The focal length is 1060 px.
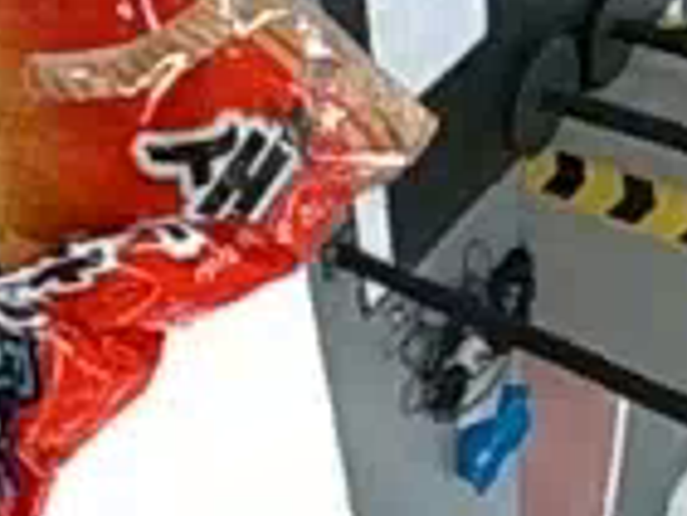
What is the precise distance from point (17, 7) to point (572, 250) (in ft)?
9.242

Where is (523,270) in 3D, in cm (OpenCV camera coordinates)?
(50.7, 3.7, 300.9)

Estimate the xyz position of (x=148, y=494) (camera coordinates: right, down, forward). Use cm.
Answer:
(-11.7, 14.2, 62.6)

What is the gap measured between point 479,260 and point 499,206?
157mm

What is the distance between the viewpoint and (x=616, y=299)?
2971 millimetres

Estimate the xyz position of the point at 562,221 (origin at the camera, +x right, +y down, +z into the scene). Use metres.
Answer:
(0.600, -0.098, 2.929)

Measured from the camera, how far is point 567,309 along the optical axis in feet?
10.156

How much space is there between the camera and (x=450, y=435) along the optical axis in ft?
10.685

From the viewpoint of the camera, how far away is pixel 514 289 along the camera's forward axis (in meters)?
3.015

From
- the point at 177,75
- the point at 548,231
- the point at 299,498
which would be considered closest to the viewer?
the point at 177,75

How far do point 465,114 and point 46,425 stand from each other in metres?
2.307

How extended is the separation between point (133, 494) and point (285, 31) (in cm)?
42.1

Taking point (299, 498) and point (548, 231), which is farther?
point (548, 231)

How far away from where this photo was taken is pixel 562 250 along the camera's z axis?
2988mm

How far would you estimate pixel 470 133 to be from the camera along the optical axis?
2570 mm

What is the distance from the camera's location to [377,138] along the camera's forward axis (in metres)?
0.273

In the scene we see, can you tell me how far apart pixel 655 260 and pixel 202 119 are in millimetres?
2707

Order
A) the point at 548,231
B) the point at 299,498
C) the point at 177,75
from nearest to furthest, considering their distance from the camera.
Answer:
the point at 177,75
the point at 299,498
the point at 548,231

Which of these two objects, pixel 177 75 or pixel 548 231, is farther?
pixel 548 231

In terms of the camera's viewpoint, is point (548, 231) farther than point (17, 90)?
Yes

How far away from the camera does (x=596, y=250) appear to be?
2.919 metres

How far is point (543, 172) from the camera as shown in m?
2.839

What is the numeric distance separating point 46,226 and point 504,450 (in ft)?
10.529
